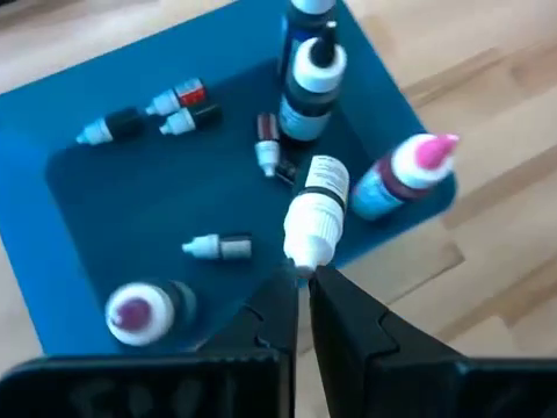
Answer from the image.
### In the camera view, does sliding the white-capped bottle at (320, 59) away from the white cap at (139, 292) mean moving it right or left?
right

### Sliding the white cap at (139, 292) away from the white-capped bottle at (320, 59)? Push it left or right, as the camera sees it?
left

